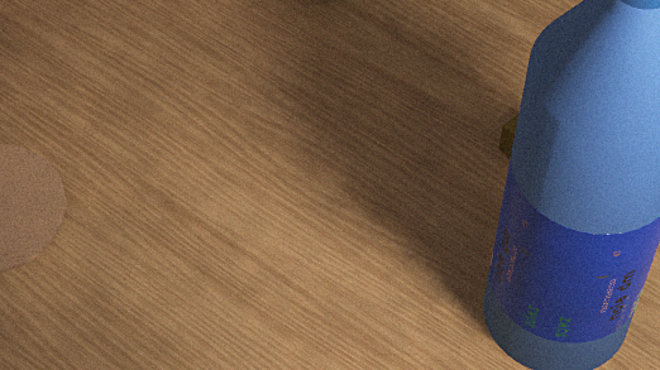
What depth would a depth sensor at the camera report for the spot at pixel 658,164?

About 72.5 centimeters.

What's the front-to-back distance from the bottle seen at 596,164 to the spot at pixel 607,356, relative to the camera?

About 17.4 centimeters.

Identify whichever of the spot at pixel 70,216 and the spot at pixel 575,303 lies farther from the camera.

The spot at pixel 70,216.

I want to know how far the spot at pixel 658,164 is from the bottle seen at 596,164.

About 3.0 centimeters.

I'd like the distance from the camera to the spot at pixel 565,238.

About 78.0 centimeters.

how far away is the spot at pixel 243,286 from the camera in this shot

About 92.9 centimeters.

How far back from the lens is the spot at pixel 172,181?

About 97.4 centimeters.

